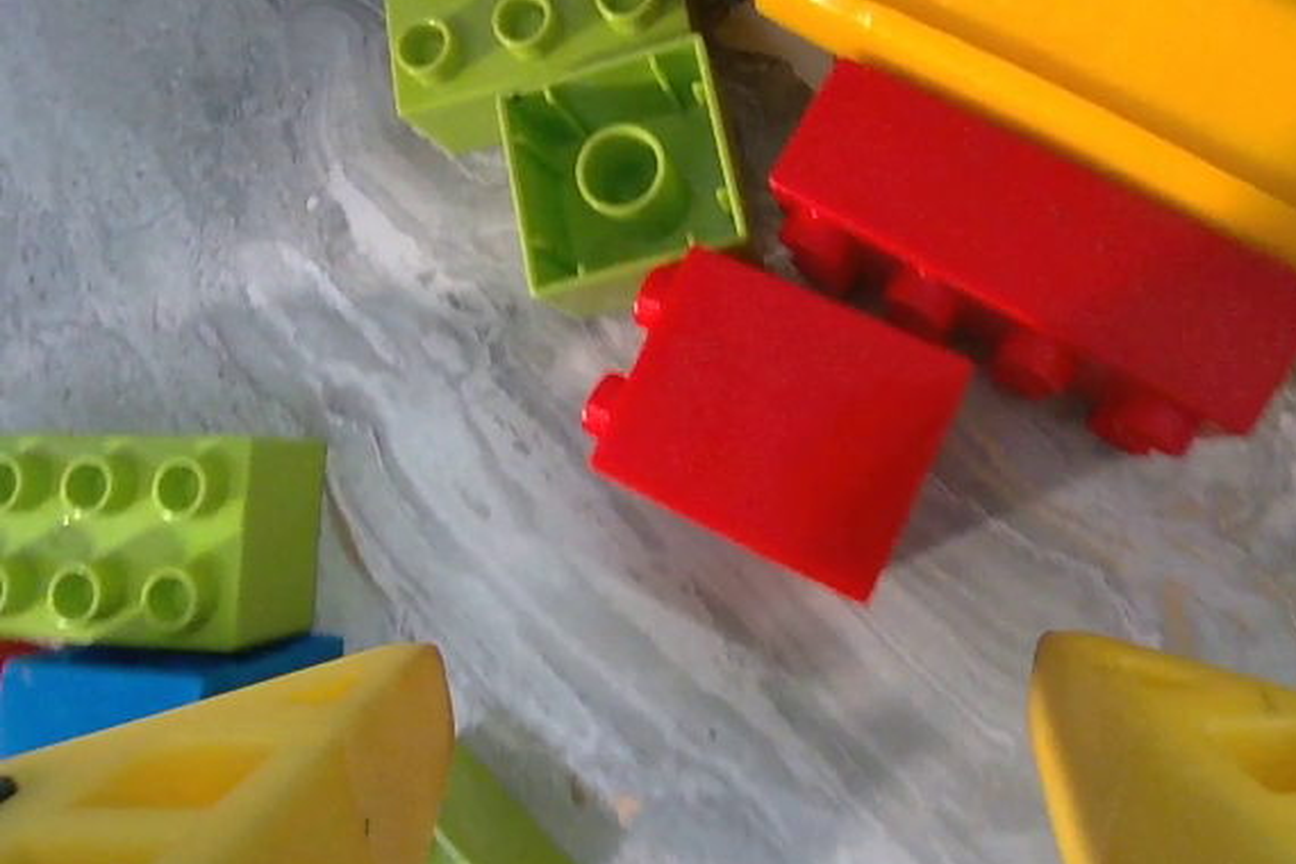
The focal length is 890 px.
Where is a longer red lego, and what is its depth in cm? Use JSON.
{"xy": [1047, 267], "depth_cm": 10.5}
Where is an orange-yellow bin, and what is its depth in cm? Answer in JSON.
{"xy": [1092, 17], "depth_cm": 9.9}
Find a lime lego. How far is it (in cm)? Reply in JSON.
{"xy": [148, 540], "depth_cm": 13.4}
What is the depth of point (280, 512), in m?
0.14
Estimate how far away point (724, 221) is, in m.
0.13
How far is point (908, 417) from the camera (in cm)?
10.6
